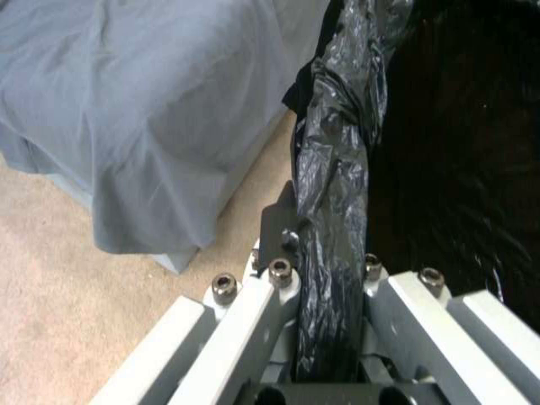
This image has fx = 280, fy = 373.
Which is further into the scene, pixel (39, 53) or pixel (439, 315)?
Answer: Pixel (39, 53).
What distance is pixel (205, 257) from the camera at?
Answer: 0.545 m.
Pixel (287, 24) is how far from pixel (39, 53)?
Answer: 0.398 m.
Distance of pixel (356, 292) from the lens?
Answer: 0.097 m.
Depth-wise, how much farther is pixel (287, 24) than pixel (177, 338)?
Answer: 0.439 m.
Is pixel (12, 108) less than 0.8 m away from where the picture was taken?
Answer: Yes.
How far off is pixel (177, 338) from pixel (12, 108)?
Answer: 0.475 m.
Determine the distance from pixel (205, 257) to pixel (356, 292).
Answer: 0.478 m.
